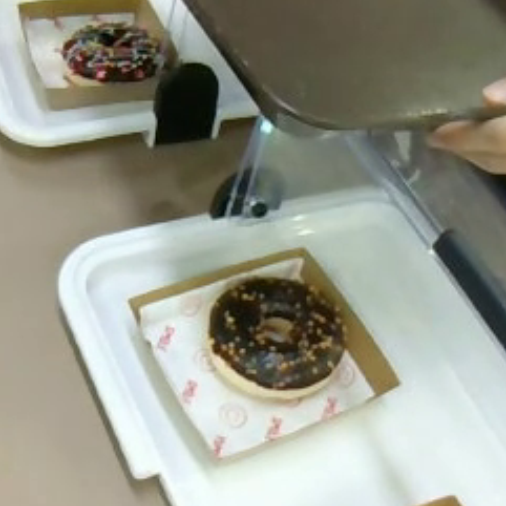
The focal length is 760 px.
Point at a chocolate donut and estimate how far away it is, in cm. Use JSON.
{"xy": [278, 334], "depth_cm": 50.5}
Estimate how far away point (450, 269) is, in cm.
34.2
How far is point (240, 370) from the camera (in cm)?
48.7
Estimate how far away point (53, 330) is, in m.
0.508
